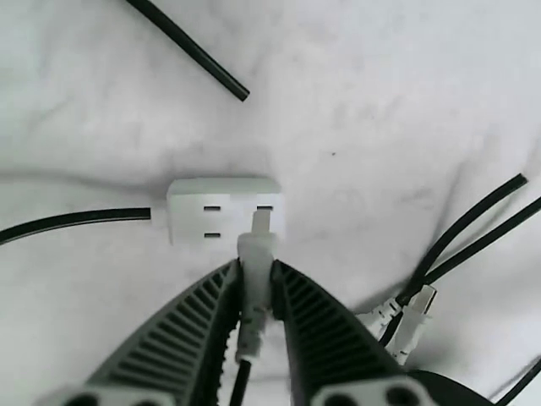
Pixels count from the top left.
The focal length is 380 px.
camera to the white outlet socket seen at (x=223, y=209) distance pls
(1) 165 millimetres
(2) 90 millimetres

1

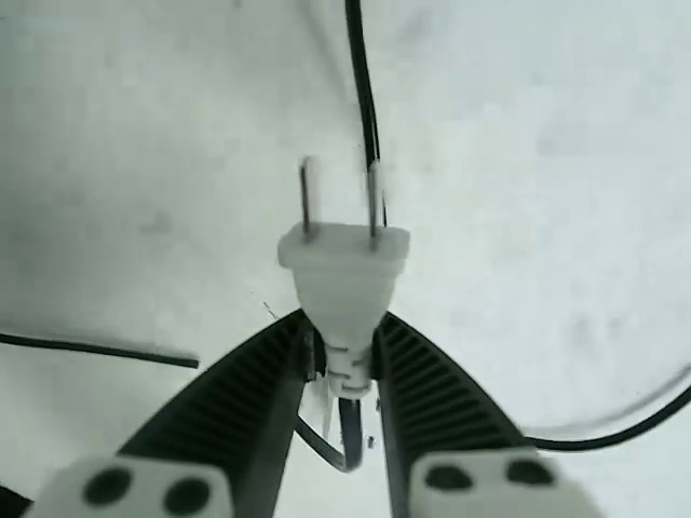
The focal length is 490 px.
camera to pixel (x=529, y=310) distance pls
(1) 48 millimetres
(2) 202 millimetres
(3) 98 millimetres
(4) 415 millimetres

2

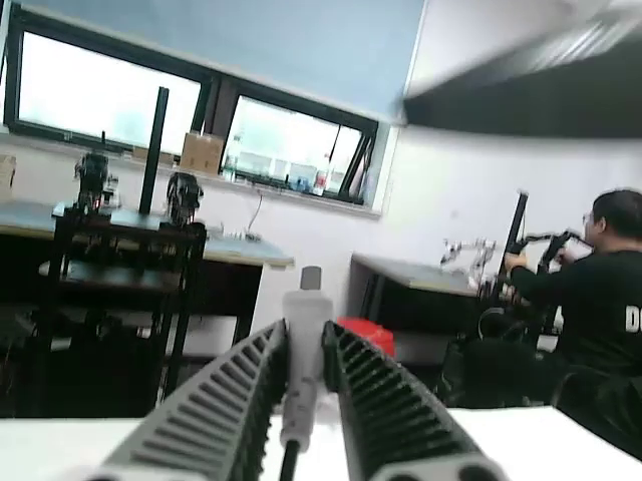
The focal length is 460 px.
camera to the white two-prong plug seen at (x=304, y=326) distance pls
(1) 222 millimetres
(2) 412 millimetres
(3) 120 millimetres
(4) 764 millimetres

3

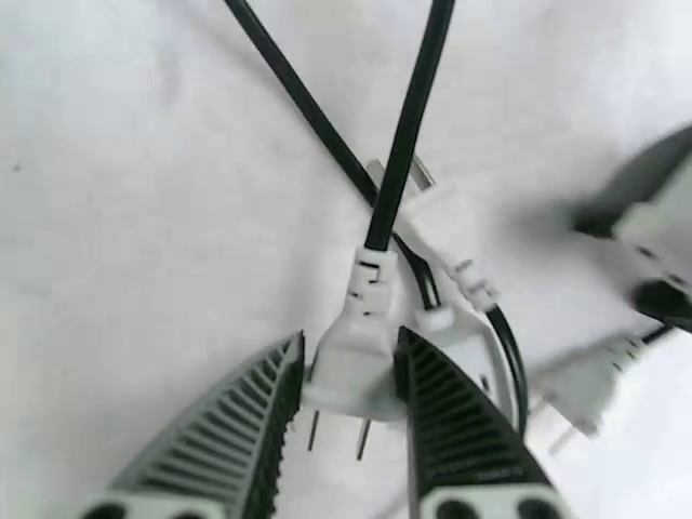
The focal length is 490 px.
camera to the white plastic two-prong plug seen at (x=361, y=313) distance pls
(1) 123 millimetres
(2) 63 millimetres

1

